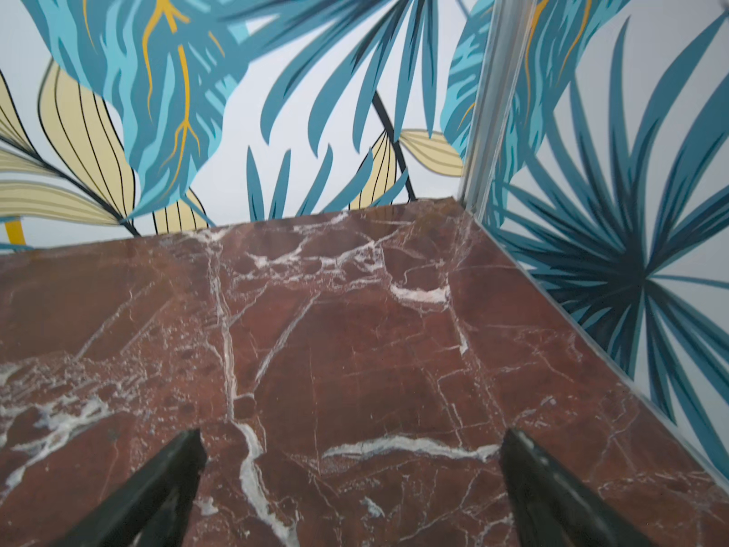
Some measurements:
Where along the depth axis is the spot at pixel (x=575, y=167), counting from the camera, in centimetres? roughly 35.2 centimeters
Can you tell how far the spot at pixel (x=15, y=512) is from the camera, in centimetres? roughly 19.2 centimeters
Range to the spot at pixel (x=592, y=397), in centimetres? roughly 26.0 centimeters
How distant is the spot at pixel (x=361, y=312) from the spot at pixel (x=15, y=512), in centimetres? roughly 28.3 centimeters
How far is the spot at pixel (x=575, y=167) from the spot at pixel (x=592, y=397), in centimetres? roughly 22.9 centimeters
whether the spot at pixel (x=328, y=359) is farther from the viewer than the spot at pixel (x=451, y=187)
Write 1 for yes and 0 for no. 0
